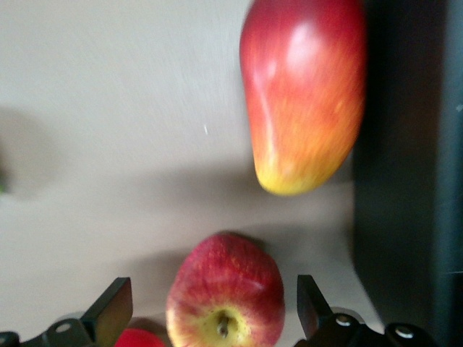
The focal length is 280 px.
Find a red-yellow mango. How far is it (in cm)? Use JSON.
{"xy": [304, 95], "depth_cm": 12.7}
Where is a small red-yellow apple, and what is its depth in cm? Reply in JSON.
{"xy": [225, 299], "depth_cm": 14.0}
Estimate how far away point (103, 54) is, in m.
0.175
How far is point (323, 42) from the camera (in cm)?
12.0
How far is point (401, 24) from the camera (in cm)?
10.8
